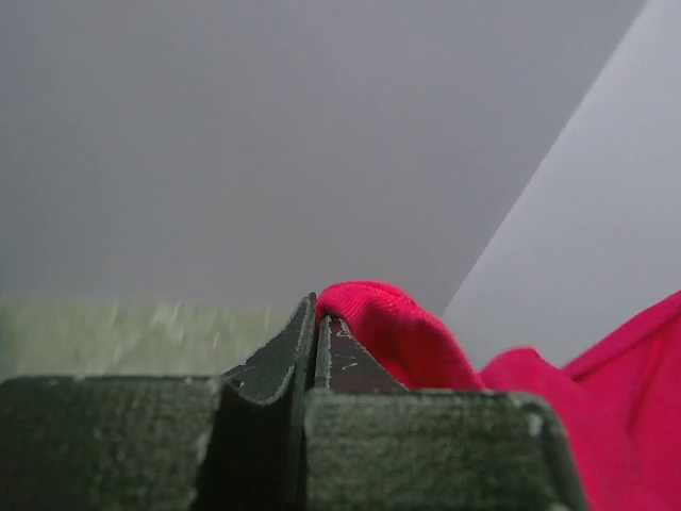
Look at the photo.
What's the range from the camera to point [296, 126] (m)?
I'd say 0.650 m.
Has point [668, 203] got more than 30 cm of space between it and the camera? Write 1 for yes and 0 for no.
1
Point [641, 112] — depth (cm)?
I'd estimate 76.5 cm.
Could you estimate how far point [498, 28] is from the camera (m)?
Around 0.680 m.
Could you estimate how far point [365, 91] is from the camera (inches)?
25.9 in or so.
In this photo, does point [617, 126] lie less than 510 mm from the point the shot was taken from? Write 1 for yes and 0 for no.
0
